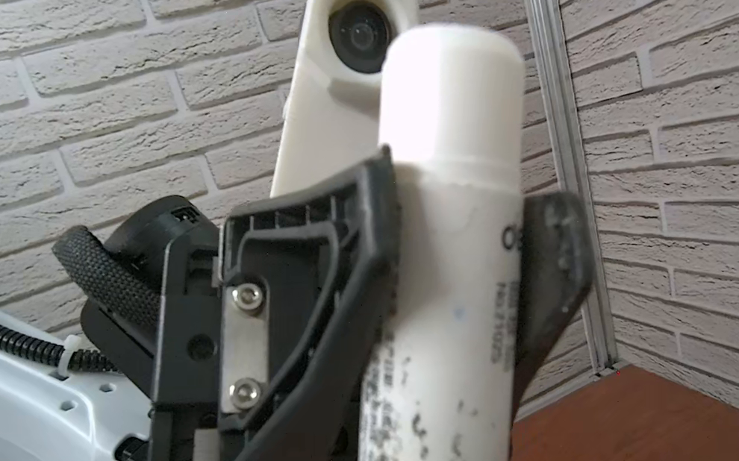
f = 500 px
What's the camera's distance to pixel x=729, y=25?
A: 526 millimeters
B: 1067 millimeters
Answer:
A: 526 millimeters
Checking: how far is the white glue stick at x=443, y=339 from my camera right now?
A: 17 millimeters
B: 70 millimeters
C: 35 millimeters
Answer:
B: 70 millimeters
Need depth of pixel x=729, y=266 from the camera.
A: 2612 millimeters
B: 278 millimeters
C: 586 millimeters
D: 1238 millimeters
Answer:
C: 586 millimeters
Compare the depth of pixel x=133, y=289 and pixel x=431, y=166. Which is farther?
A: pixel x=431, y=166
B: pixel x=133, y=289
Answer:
B: pixel x=133, y=289
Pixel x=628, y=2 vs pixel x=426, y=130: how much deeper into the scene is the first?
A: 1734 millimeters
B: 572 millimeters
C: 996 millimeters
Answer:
B: 572 millimeters
